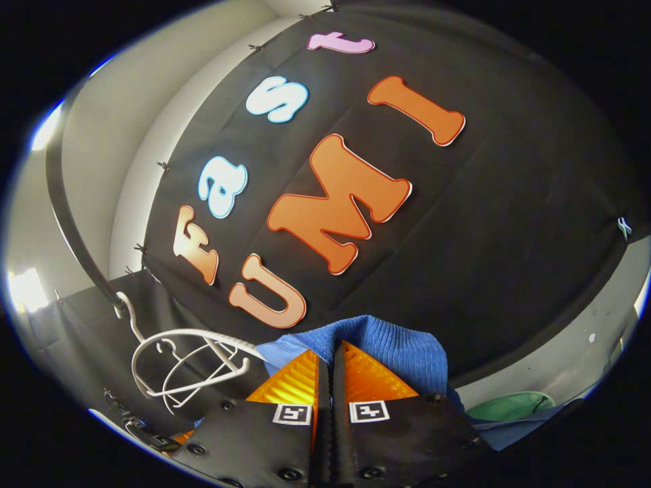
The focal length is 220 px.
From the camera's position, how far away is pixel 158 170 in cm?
83.3

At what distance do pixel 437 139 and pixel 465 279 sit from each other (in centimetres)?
48.9

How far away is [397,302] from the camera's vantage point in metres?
0.644

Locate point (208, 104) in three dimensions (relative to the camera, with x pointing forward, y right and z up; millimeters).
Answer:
(663, -524, 718)

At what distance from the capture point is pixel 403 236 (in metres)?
0.590

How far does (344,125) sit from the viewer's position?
0.548m

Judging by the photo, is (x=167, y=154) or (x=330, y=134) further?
(x=167, y=154)

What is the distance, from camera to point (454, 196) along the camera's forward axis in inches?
20.57

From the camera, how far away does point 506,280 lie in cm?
52.7

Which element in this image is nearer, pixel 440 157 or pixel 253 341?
pixel 440 157

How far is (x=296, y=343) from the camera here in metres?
0.137

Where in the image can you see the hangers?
(188, 369)

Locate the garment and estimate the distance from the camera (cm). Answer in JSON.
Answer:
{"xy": [392, 346], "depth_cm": 12.5}

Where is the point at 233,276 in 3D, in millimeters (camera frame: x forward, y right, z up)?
(796, -366, -147)

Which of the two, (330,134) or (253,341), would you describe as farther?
(253,341)

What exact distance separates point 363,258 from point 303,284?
0.749 feet

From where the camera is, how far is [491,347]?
602 mm

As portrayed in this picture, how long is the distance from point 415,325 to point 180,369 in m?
0.982

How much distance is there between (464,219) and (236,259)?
2.598 feet
